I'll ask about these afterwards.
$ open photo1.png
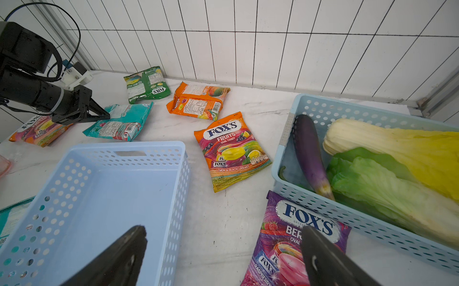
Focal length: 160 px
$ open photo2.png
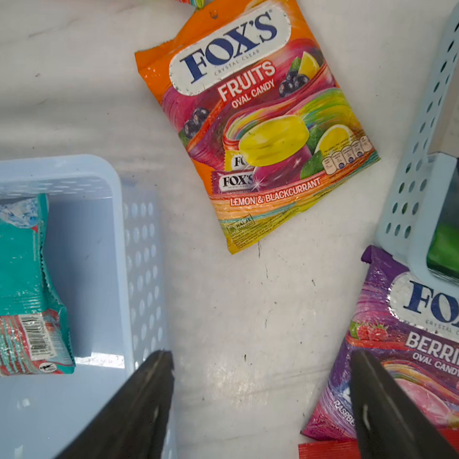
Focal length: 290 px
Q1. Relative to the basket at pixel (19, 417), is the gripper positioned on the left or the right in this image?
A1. right

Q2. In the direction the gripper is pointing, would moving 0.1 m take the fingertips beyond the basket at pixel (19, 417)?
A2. yes

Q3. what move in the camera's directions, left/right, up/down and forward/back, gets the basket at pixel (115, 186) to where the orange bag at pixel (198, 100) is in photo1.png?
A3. right 0.170 m; up 0.206 m; forward 0.106 m

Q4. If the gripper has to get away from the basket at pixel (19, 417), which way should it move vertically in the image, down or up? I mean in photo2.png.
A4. up

